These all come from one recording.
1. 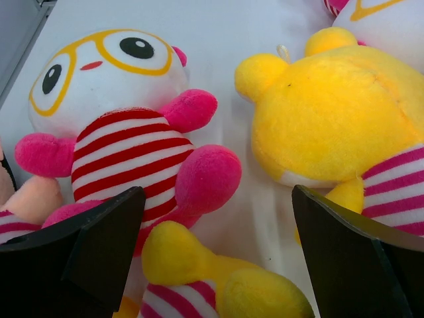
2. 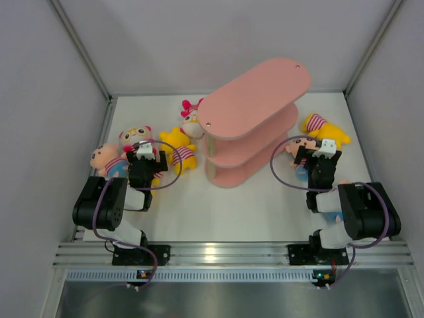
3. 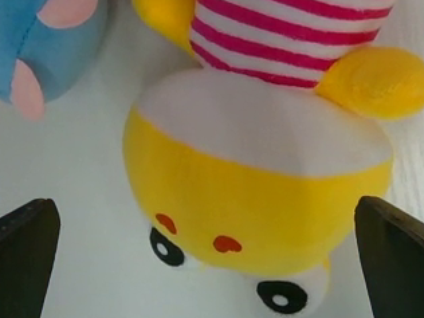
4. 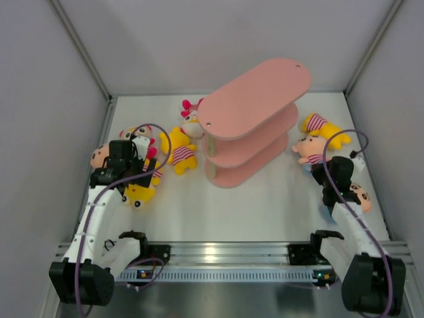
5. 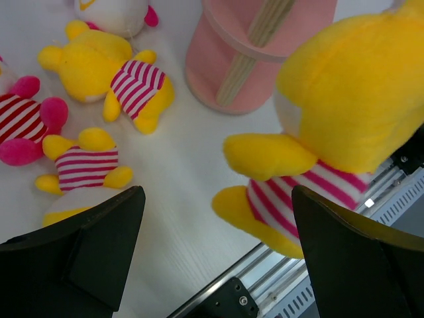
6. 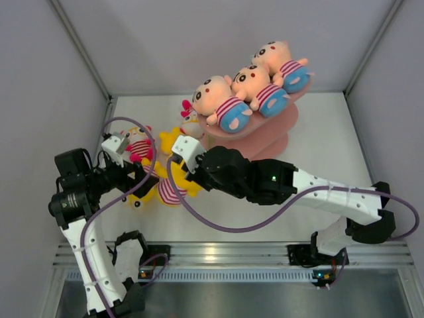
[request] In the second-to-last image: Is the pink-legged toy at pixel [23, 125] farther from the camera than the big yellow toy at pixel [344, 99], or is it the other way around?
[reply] pink-legged toy
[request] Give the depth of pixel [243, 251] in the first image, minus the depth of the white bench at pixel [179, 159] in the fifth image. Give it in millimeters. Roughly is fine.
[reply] -263
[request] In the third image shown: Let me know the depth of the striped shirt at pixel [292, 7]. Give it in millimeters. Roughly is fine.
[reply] 196
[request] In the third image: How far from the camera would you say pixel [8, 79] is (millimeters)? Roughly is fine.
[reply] 242
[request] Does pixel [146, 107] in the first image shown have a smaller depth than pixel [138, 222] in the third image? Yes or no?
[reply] Yes
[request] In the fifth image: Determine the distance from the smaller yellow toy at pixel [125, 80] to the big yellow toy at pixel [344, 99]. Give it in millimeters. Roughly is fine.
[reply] 332
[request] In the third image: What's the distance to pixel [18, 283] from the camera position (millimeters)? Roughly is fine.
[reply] 119
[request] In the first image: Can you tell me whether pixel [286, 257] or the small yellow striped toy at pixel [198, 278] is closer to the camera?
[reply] small yellow striped toy at pixel [198, 278]
